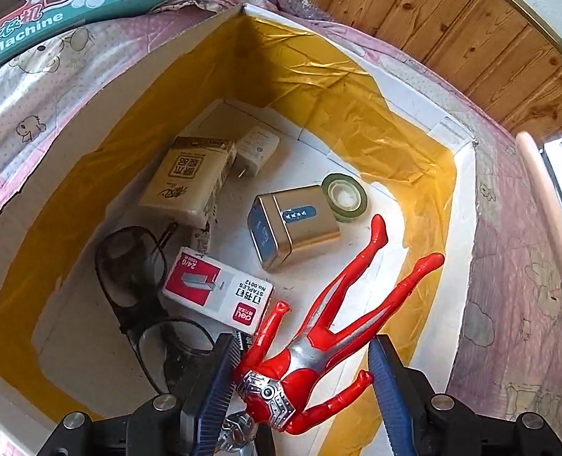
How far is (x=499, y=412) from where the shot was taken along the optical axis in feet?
0.828

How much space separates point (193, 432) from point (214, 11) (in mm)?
453

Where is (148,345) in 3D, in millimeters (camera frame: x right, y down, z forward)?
(-98, 83, 206)

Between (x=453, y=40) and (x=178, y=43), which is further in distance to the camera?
(x=453, y=40)

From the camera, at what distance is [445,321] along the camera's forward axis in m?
0.151

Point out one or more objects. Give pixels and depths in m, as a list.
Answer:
- white plug adapter [257, 151]: 0.279 m
- blue label [302, 214]: 0.231 m
- beige paper packet [192, 180]: 0.234 m

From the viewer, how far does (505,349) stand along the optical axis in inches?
11.41

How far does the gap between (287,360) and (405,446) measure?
0.195 feet

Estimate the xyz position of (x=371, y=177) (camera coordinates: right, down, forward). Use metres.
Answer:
(0.093, -0.054, 0.318)

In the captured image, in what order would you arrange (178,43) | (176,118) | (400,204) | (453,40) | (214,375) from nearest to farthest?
(214,375) → (178,43) → (176,118) → (400,204) → (453,40)

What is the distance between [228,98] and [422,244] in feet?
0.776

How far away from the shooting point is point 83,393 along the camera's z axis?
177mm

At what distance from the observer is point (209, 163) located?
9.53 inches

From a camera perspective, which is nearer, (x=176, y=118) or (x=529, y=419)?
(x=529, y=419)

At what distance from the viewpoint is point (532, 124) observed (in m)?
0.435

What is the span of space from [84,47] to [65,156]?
25.0cm

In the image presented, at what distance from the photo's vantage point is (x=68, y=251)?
18.6 centimetres

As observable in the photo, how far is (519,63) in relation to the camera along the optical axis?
36.5 cm
